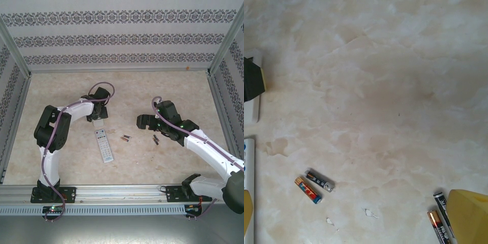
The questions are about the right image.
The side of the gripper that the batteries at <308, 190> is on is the left.
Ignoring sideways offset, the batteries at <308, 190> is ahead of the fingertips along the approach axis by 12.4 cm.
